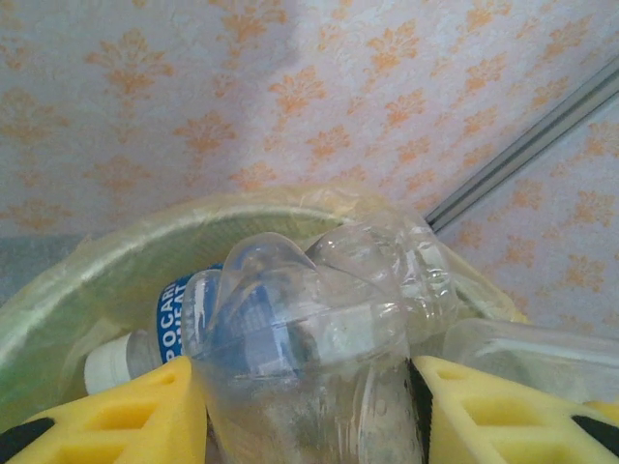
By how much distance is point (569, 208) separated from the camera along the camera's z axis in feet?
1.833

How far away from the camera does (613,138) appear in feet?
1.667

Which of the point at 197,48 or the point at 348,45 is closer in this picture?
the point at 197,48

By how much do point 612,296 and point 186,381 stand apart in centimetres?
63.4

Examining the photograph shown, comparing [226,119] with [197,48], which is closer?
[197,48]

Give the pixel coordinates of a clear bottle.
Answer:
[300, 329]

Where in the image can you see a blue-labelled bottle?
(174, 319)

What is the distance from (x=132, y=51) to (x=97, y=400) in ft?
0.872

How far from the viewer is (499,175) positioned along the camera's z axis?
616mm

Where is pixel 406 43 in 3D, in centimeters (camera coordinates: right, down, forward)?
(9.4, -17.3, 34.7)

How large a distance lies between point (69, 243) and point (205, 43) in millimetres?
267

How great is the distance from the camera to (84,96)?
28.3cm

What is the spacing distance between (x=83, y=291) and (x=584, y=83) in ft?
2.069

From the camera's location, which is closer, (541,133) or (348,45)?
(348,45)

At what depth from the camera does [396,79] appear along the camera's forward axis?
15.15 inches

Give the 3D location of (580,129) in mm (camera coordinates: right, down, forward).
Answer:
(394, -148, 538)

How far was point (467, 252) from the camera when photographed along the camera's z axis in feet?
2.312

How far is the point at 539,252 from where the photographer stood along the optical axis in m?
0.599

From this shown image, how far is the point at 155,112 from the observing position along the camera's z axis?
1.045 feet
